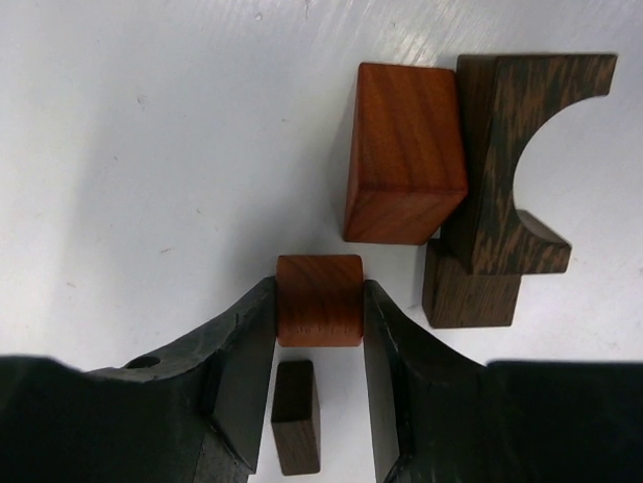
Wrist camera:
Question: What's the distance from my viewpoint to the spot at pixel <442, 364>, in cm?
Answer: 7.4 centimetres

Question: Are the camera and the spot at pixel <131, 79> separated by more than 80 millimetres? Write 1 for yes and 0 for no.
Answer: 1

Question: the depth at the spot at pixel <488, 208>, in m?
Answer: 0.108 metres

